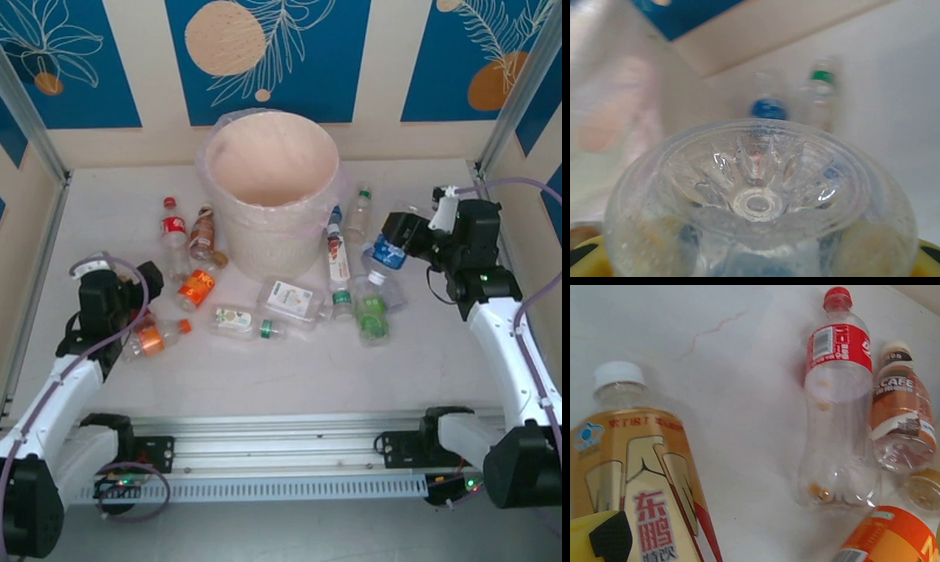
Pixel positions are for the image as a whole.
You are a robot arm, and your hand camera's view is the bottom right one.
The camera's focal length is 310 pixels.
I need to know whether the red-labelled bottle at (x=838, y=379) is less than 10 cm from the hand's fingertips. No.
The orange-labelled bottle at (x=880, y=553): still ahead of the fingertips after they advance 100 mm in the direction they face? No.
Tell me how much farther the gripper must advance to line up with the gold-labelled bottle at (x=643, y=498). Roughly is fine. 4 cm forward.
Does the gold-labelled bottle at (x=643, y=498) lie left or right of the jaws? That's left.
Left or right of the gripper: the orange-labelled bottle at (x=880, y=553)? For the orange-labelled bottle at (x=880, y=553), it's right.
